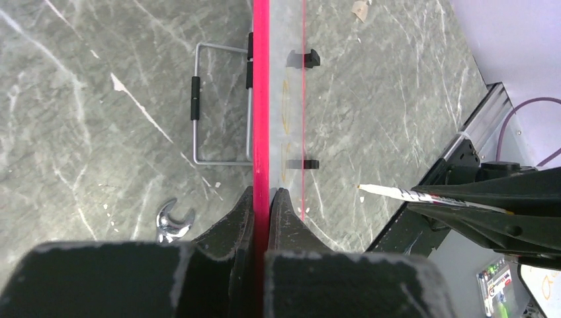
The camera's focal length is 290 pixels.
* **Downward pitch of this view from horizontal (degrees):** 64°
